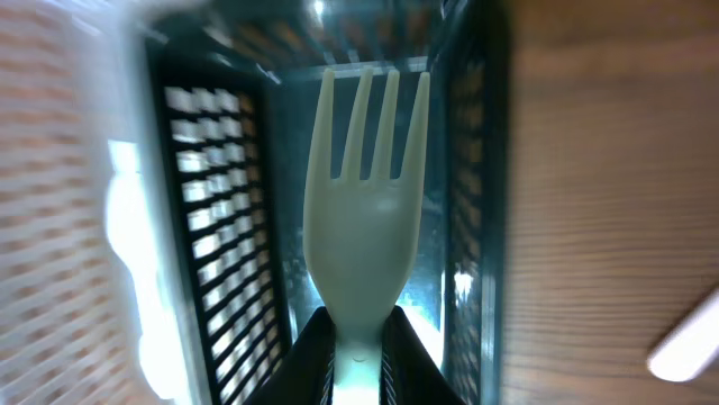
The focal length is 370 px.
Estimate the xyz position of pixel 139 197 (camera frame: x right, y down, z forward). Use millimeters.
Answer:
(-141, -2, 235)

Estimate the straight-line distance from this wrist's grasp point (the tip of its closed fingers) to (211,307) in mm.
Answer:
94

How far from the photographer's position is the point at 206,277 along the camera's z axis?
0.520ft

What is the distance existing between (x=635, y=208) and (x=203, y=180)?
215 millimetres

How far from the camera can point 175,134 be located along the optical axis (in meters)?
0.14

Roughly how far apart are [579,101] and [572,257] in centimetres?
8.4

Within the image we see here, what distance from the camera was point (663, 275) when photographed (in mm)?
195

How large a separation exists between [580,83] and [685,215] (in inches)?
3.47

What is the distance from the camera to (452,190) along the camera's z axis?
18.2 centimetres

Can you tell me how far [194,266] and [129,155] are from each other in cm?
12.4

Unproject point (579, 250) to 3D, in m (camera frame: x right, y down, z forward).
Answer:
(0.123, 0.027, 0.200)

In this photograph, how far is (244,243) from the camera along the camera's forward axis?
0.19 meters

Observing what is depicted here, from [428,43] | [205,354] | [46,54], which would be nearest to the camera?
[205,354]

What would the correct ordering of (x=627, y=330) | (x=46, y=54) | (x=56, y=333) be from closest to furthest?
(x=627, y=330)
(x=46, y=54)
(x=56, y=333)

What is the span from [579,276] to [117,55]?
0.30m

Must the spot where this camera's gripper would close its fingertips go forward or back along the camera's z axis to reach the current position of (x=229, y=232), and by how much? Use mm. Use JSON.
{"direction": "forward", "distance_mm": 80}

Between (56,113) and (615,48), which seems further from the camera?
(56,113)

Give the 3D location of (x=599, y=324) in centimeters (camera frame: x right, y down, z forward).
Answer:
(13.9, 7.1, 20.7)

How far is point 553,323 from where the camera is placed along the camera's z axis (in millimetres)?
212

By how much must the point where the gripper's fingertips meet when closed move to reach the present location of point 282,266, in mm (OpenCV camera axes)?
(-46, 6, 132)

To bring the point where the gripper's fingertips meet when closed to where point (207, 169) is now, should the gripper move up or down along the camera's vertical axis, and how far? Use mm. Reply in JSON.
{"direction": "up", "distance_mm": 49}

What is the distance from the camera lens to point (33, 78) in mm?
232

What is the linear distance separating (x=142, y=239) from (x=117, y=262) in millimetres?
33

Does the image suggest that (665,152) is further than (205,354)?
Yes

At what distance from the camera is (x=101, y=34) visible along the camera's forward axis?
216 millimetres

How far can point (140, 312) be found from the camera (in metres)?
0.26

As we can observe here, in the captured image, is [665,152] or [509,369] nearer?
[665,152]
